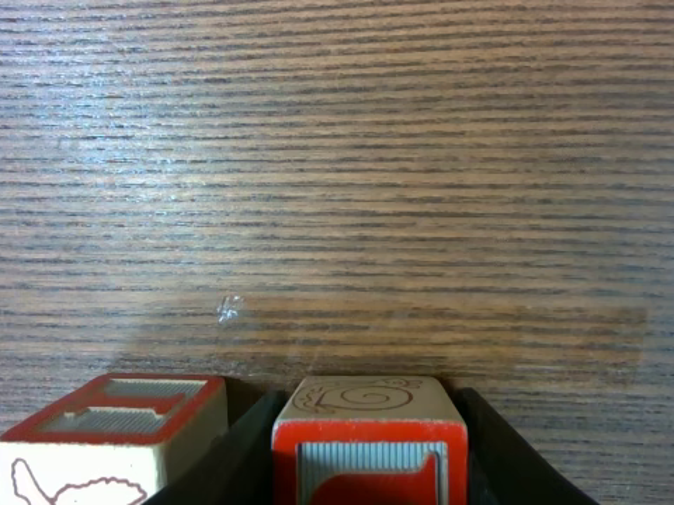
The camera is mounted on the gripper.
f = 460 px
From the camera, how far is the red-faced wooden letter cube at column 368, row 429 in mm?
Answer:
It's 69 millimeters away.
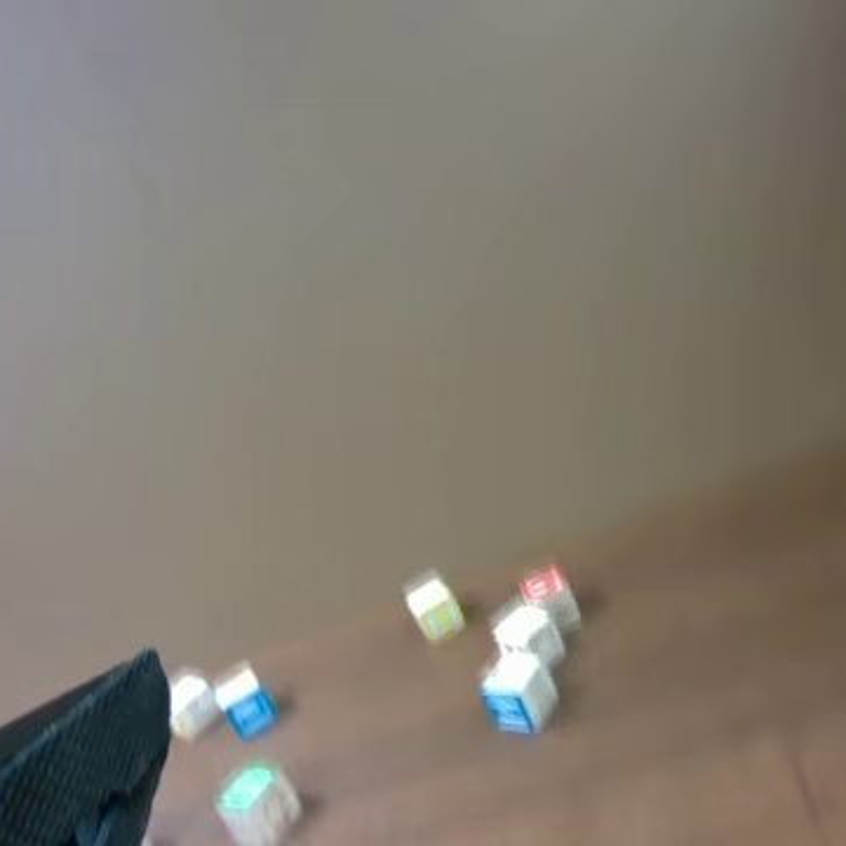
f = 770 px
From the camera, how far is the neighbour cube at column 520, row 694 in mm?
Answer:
It's 437 millimeters away.
